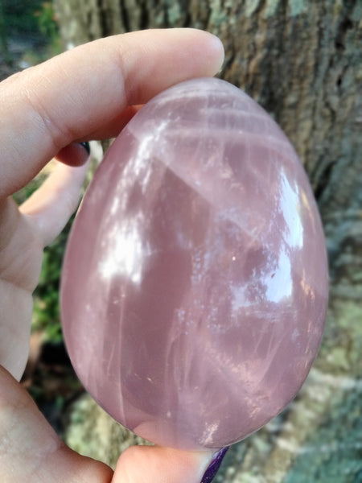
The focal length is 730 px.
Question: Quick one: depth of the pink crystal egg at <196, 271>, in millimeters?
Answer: 155mm

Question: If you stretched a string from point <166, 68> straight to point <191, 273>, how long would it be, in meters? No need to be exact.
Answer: 0.06m

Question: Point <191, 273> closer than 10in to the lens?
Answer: Yes

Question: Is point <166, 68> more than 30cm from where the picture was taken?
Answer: No

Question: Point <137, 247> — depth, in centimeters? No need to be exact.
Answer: 16cm

